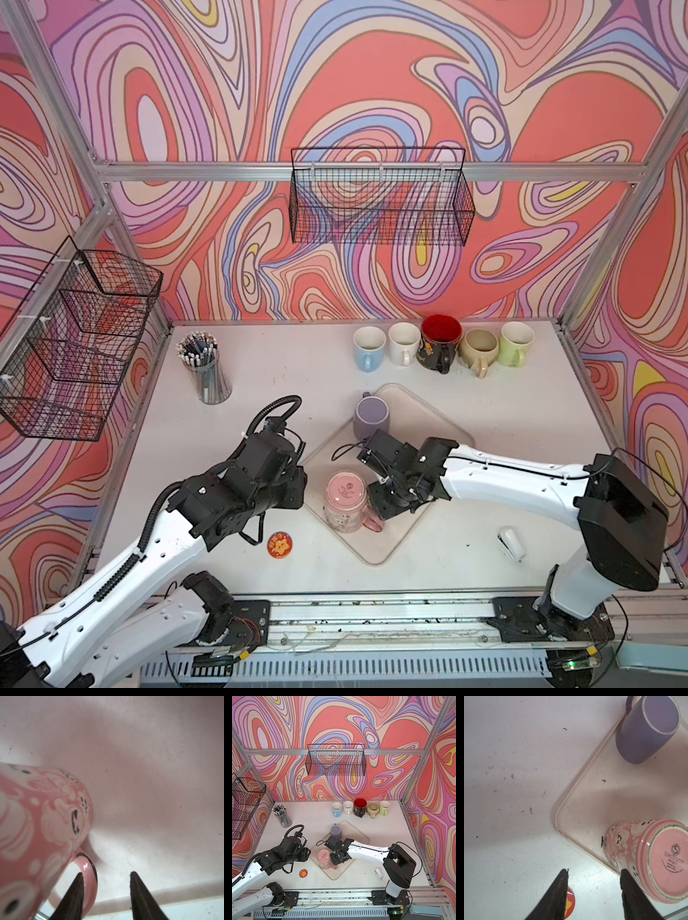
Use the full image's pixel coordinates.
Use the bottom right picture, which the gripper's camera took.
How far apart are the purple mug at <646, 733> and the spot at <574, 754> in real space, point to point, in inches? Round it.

Approximately 5 inches

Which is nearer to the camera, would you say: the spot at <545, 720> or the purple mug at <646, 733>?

The purple mug at <646, 733>

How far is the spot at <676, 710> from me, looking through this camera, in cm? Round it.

Approximately 18 centimetres

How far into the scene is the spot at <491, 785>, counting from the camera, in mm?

Approximately 232 millimetres

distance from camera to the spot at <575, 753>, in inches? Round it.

Approximately 10 inches

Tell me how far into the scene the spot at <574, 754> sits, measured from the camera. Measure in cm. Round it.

Approximately 25 centimetres

